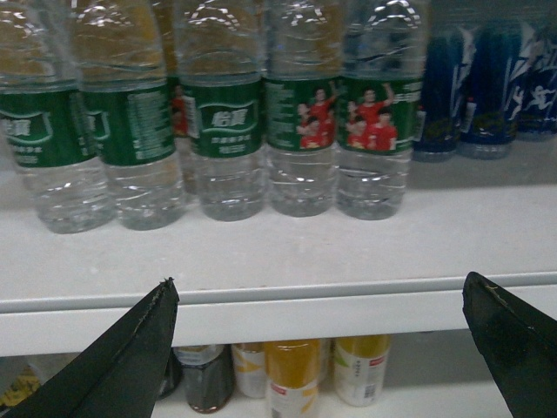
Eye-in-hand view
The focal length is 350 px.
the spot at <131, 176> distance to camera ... 27.0 cm
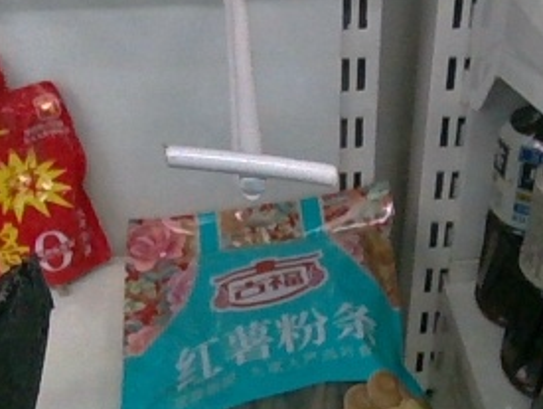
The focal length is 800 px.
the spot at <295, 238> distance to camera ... 59.8 cm
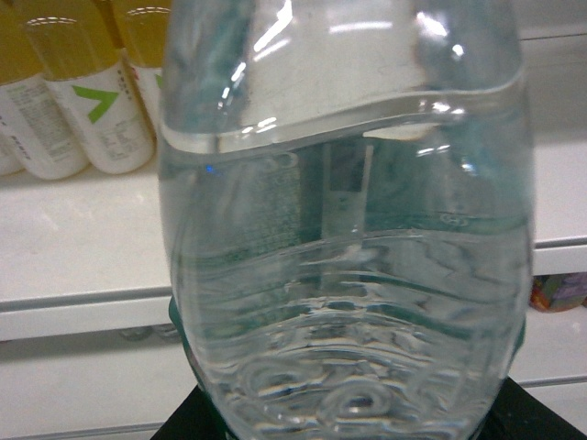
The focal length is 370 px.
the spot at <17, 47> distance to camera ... 29.8 cm
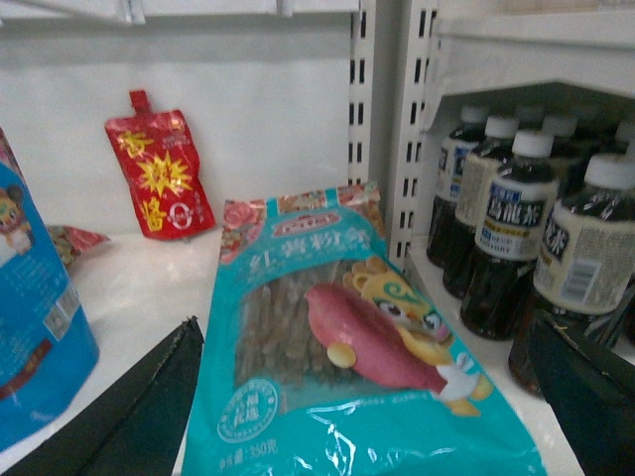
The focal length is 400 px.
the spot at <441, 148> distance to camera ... 50.9 cm
